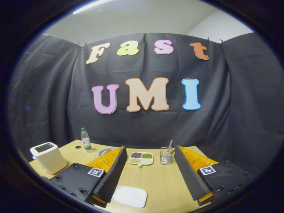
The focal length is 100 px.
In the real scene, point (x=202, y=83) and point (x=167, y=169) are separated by 75.9 centimetres, point to point.
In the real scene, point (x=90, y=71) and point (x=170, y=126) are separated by 96.0 centimetres, point to point.
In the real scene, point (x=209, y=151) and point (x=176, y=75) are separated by 86.0 centimetres, point to point.
